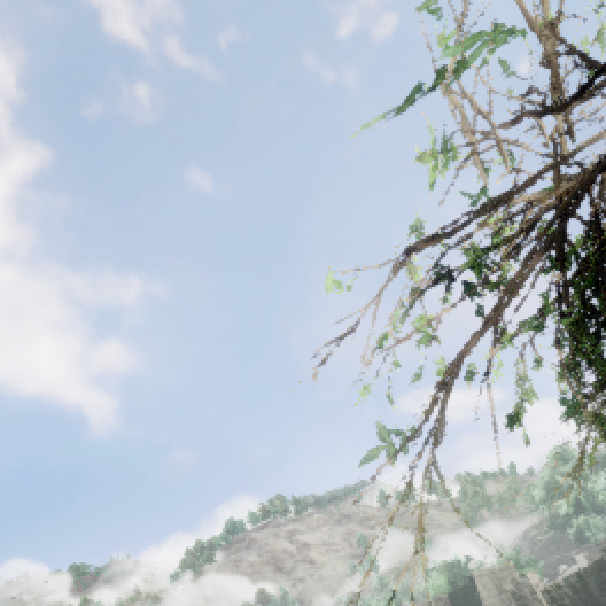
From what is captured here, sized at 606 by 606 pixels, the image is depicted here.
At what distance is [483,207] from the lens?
238cm

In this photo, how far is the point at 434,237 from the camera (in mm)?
2433

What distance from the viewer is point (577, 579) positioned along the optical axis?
34.4 meters

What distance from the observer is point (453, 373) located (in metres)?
2.05

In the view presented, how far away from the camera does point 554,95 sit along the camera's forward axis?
2189 mm

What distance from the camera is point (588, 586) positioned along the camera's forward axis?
34.0 meters
